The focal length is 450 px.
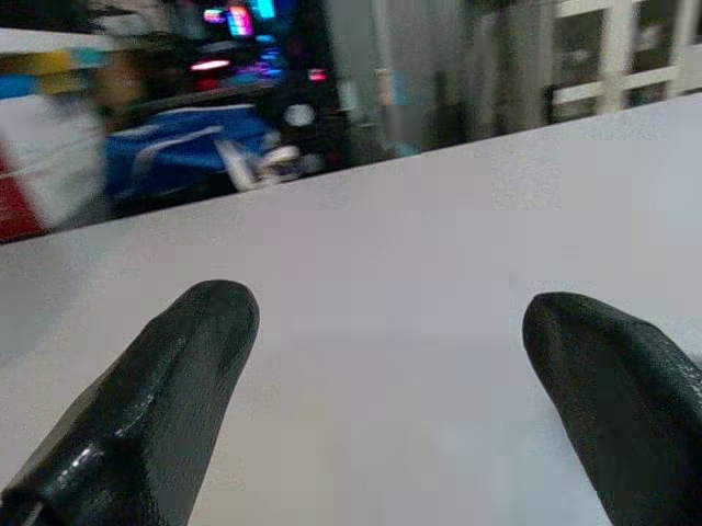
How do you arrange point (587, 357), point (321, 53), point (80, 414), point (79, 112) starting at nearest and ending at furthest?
point (80, 414)
point (587, 357)
point (79, 112)
point (321, 53)

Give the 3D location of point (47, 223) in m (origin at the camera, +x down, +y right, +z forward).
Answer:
(-0.062, -0.483, 0.700)

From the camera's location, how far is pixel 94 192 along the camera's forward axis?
836 millimetres

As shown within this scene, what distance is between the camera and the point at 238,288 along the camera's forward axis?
0.10 metres

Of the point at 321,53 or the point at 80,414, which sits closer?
the point at 80,414

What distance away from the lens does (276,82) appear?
945 mm

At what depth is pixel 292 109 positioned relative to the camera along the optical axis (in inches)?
35.53

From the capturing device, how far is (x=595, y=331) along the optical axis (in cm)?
7.9

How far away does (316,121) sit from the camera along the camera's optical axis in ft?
3.05

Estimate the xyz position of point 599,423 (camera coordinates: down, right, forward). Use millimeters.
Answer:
(28, 43, 77)

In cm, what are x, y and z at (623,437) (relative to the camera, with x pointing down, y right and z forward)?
(2.8, 4.3, 7.1)

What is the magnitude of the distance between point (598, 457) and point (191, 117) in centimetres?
79.1

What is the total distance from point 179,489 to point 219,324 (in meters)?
0.03

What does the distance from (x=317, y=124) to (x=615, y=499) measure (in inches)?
36.50

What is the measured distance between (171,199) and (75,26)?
43.6 cm

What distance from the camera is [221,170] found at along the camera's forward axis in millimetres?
749

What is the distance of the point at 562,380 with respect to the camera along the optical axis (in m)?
0.09

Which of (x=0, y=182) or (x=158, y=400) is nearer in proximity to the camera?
(x=158, y=400)

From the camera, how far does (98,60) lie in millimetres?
808

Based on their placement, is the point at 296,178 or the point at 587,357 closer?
the point at 587,357

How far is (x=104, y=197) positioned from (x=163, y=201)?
0.10 metres

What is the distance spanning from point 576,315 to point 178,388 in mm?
73

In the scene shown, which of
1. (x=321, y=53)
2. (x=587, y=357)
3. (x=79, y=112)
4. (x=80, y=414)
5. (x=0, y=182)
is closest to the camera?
(x=80, y=414)
